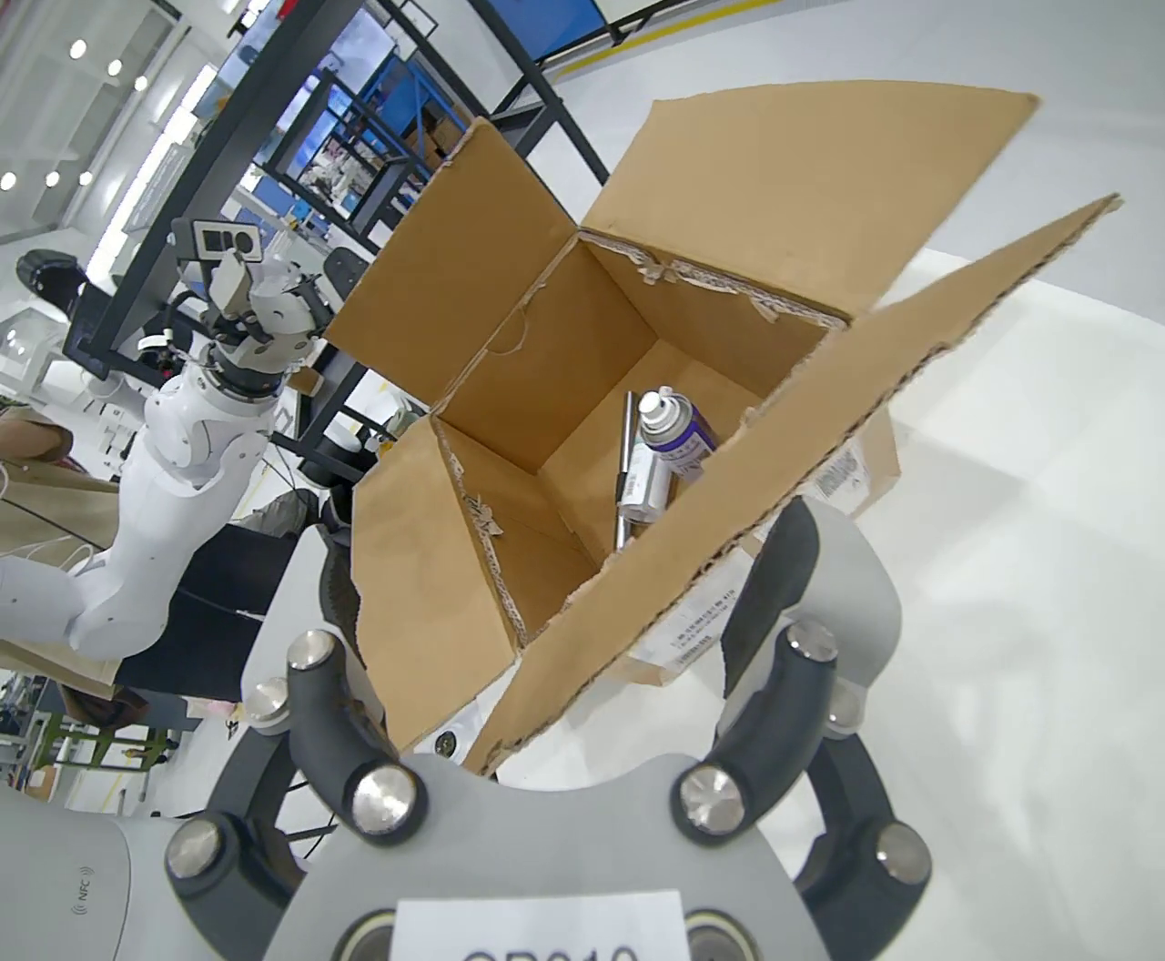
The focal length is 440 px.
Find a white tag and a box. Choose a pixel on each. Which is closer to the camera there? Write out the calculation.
White tag: at (604, 925), depth ≈ 4.9 cm
Box: at (738, 291), depth ≈ 25.9 cm
Comparison: 4.9 < 25.9
Closer: white tag
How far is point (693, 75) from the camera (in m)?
2.084
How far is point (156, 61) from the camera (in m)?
2.959
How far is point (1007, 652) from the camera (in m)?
0.228
